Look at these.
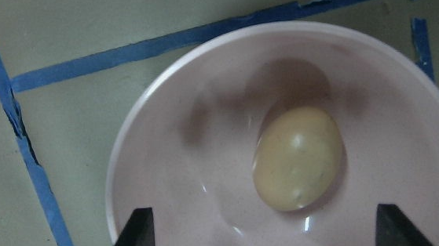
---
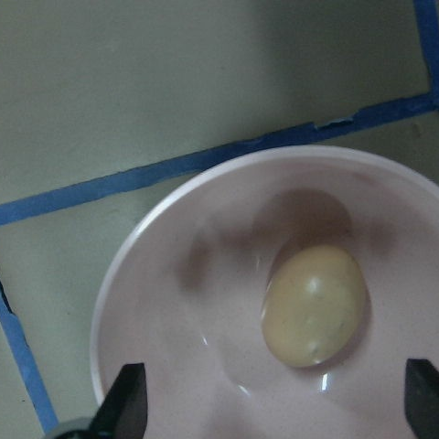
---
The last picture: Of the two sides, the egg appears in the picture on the right.
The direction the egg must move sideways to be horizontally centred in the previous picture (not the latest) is left.
